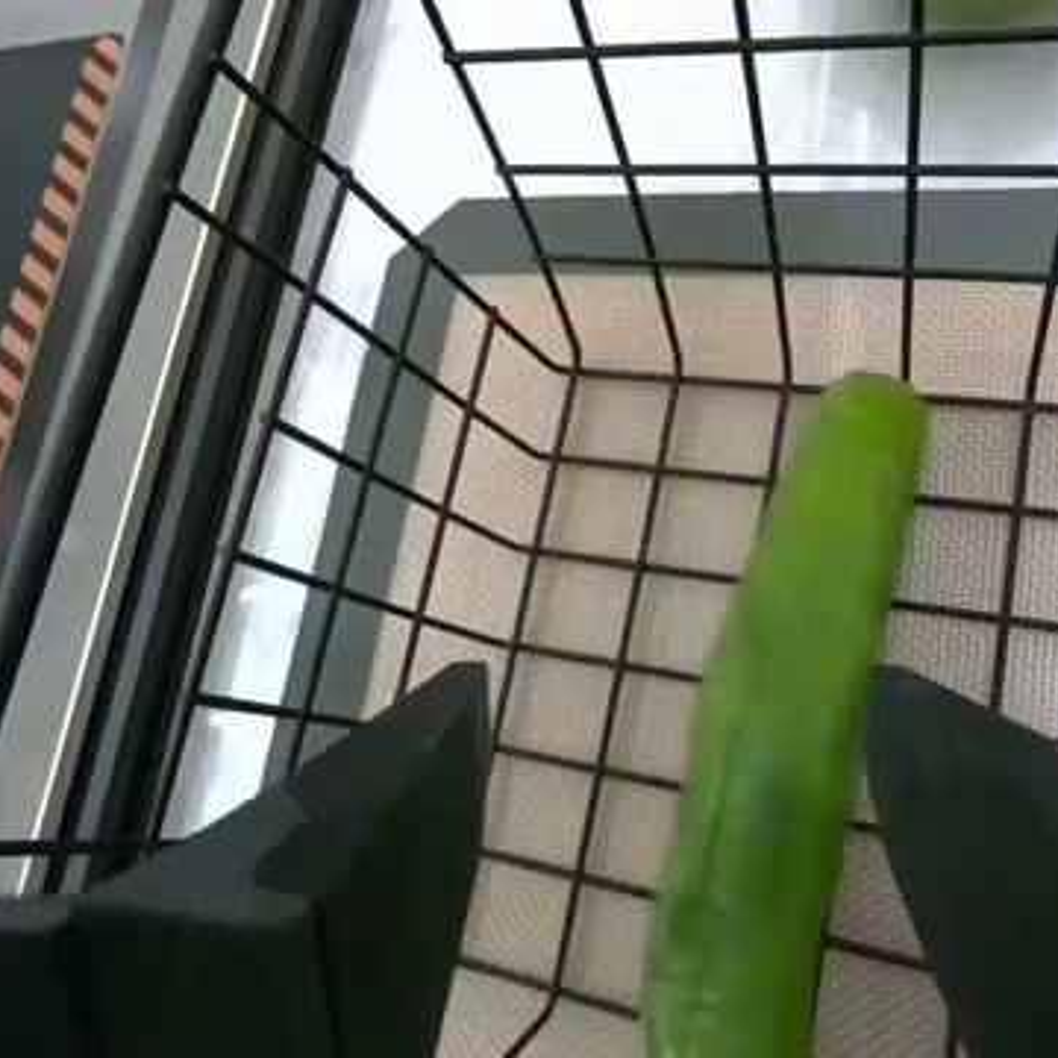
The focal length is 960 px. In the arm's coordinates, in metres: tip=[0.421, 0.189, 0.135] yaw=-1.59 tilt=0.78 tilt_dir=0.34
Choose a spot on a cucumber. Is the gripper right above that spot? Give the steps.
Cucumber: at (789, 706)
Going straight down, the gripper lands at: (785, 781)
Error right in the image ≈ 0.002 m
Error up in the image ≈ 0.014 m
Image right, in the arm's axes = (cos(yaw), sin(yaw)) = (cos(-1.59), sin(-1.59)) = (-0.019, -1.000)
Image up, in the arm's axes = (-sin(yaw), cos(yaw)) = (1.000, -0.019)
Move = error right × image right + error up × image up = 0.002 × (-0.019, -1.000) + 0.014 × (1.000, -0.019) = (0.014, -0.002) m
Target = tip + move = (0.421, 0.189) + (0.014, -0.002) = (0.435, 0.187) m
Distance to move = √(0.014² + (-0.002)²) = 0.014 m
Lined up (within 0.02 m)? 0.014 < 0.02, so yes
